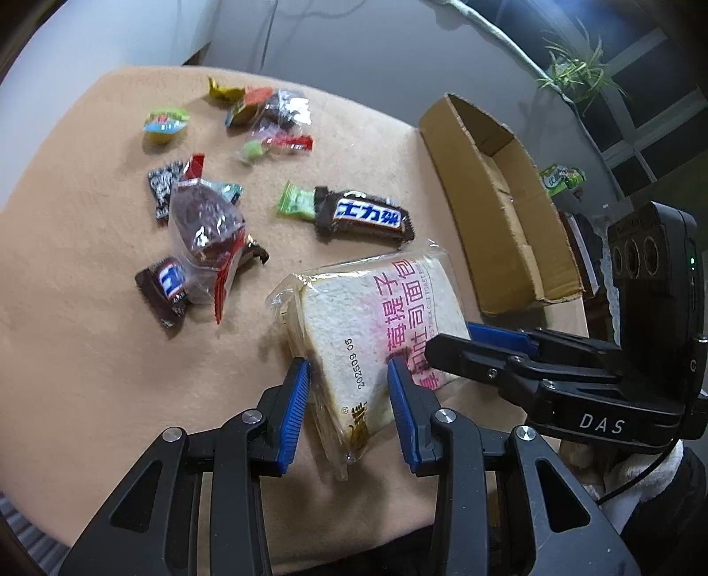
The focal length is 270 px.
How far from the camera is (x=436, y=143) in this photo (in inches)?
10.34

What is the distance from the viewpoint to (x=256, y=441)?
6.9 centimetres

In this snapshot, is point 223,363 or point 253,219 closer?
point 223,363

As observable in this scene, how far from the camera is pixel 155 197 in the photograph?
14.2 cm

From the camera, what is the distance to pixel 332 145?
22.0 centimetres

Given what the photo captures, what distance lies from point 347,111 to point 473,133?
19.2cm

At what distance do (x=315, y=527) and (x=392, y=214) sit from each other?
226 millimetres

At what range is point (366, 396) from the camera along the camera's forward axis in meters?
0.115

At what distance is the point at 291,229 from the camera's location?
7.09 inches

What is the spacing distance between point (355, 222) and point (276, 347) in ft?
0.320

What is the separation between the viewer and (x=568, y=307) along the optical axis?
0.349m

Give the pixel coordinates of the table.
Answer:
(80,337)

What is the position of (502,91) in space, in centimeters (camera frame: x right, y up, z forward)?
(41.4, 54.6, 49.3)

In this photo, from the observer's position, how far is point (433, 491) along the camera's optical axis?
16.2cm

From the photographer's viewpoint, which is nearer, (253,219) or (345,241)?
(253,219)

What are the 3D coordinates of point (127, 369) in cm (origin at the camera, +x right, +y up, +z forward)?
(-12.4, -4.2, 11.1)

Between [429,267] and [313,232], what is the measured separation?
85 mm

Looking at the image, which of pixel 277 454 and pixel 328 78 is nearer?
pixel 277 454
